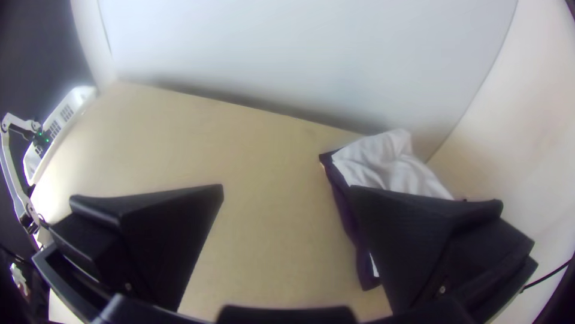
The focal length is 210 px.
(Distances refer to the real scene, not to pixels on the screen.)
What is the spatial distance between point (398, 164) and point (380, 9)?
0.417 meters

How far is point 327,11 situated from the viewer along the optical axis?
0.499m

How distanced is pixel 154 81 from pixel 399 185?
3.735ft

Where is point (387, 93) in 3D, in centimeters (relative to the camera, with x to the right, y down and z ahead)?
(34.7, -15.2, 64.7)

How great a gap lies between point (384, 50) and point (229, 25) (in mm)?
506

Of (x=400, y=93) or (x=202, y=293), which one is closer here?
(x=202, y=293)

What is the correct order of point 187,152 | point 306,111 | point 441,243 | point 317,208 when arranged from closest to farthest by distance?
point 441,243 < point 317,208 < point 187,152 < point 306,111

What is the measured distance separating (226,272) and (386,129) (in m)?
0.740

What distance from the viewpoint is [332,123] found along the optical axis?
82.1 cm

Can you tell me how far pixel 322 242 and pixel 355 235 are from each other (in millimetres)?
67

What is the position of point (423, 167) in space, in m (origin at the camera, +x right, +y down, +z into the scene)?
(0.284, 0.063, 0.361)

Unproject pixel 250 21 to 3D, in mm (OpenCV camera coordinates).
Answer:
(-119, -370, 574)

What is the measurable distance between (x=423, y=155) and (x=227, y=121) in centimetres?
84.5

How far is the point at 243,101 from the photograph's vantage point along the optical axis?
857mm

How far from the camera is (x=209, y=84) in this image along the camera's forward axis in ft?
2.715

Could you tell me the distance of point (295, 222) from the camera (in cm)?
39.0

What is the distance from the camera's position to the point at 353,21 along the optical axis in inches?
19.76

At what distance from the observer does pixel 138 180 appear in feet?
1.324

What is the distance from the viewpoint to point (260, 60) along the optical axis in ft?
2.244

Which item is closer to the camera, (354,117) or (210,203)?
(210,203)

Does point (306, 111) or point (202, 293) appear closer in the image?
point (202, 293)

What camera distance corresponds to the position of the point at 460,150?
62.3 centimetres

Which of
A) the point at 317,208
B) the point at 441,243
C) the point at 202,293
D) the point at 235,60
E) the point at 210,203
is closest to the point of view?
the point at 441,243
